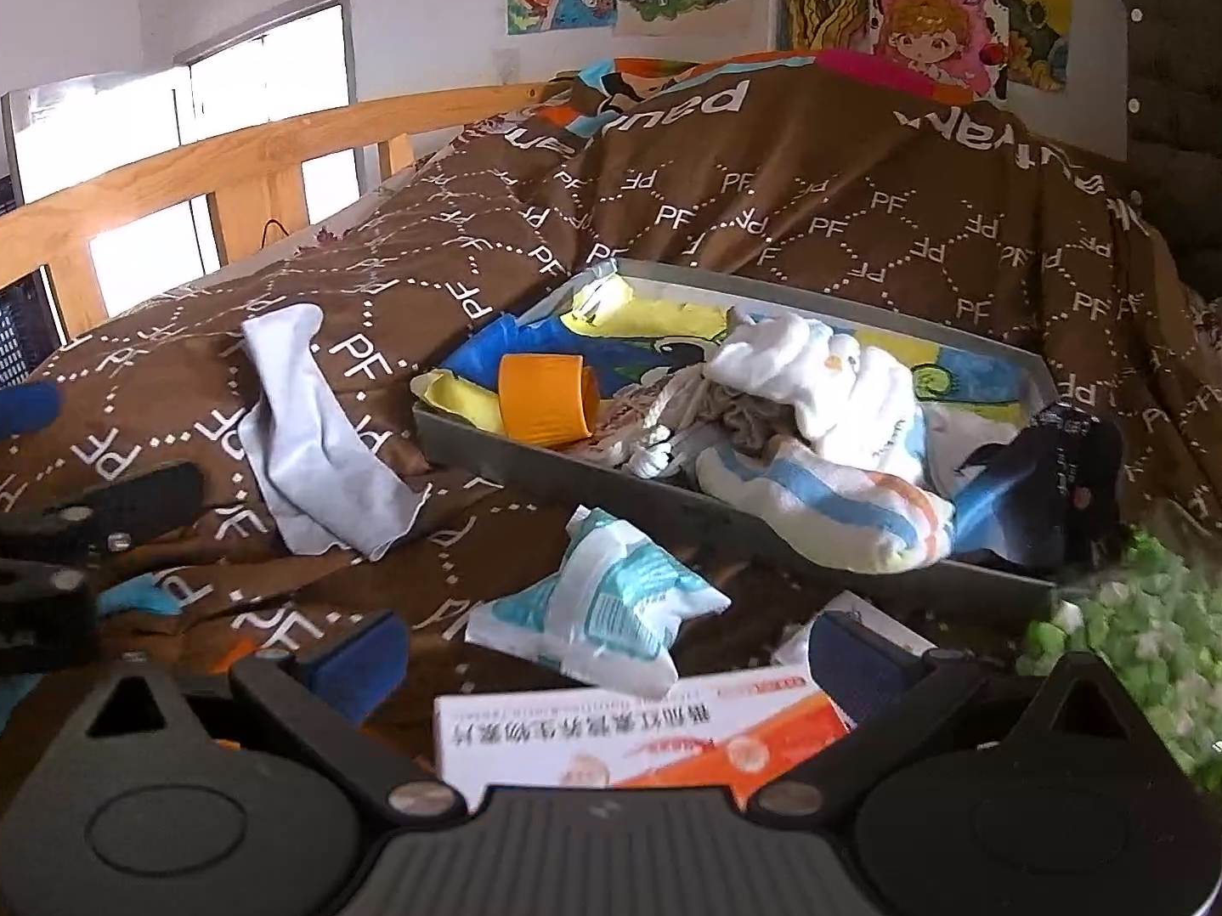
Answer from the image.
**Depth of the wooden bed rail @ 218,171 from the viewer in mm? Format: JSON**
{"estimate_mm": 484}

**Which is nearer to the camera, would you say: the orange cup @ 545,400 or the soft tissue pack @ 601,613? Format: JSON**
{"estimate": "soft tissue pack"}

**Pick the nearer of the white sock @ 813,375 and the orange-and-white box @ 643,741. Format: JSON**
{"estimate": "orange-and-white box"}

**Does the striped sock @ 822,499 have a width larger than 17mm? Format: JSON**
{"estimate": true}

**Give me the range from the camera to the grey tray @ 567,481. Measure in mm. Format: JSON**
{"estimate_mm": 304}

